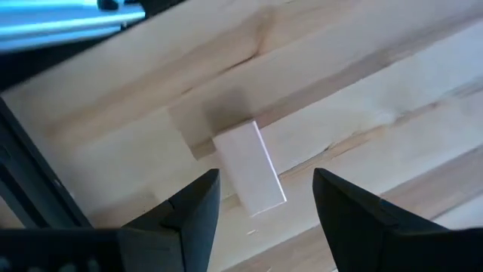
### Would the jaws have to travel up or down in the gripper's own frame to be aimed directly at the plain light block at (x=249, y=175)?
down

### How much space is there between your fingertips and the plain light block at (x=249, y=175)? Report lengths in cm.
5.5

